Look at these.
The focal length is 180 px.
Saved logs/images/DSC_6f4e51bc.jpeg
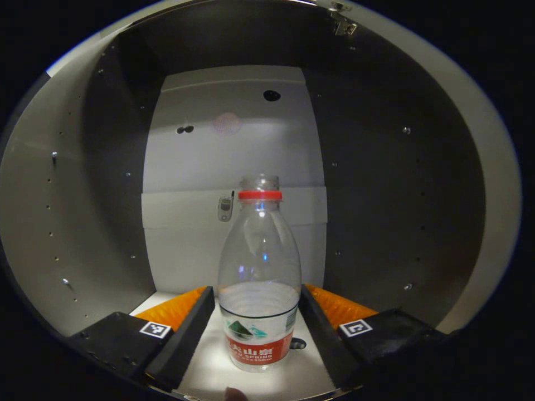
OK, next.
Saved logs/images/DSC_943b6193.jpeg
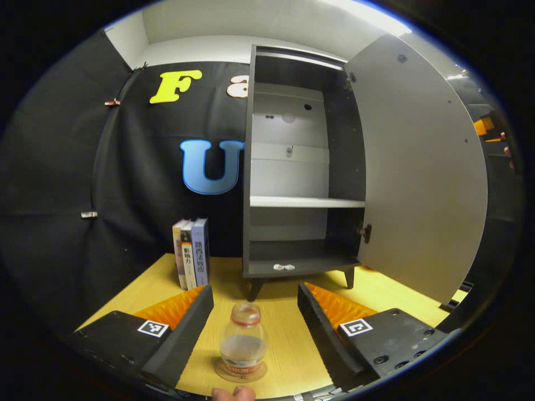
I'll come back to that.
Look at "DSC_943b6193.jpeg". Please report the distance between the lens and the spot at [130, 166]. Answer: 69.6cm
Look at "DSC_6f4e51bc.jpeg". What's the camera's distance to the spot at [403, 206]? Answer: 13.0cm
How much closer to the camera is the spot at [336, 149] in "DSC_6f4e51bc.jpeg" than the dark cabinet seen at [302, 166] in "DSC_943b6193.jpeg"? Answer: 47.1cm
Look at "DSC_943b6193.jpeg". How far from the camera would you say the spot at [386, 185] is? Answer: 39.1cm
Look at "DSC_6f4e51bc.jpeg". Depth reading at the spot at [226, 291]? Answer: 10.8cm
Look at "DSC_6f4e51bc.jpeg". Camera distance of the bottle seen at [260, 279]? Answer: 10.4cm
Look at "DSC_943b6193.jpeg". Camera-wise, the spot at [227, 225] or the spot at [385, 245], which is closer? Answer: the spot at [385, 245]
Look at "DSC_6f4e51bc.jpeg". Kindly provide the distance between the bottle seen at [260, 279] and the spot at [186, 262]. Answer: 24.5cm
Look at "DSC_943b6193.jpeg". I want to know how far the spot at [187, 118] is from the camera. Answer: 77.4cm
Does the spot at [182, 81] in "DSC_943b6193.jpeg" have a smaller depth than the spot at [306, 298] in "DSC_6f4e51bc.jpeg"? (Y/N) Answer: N
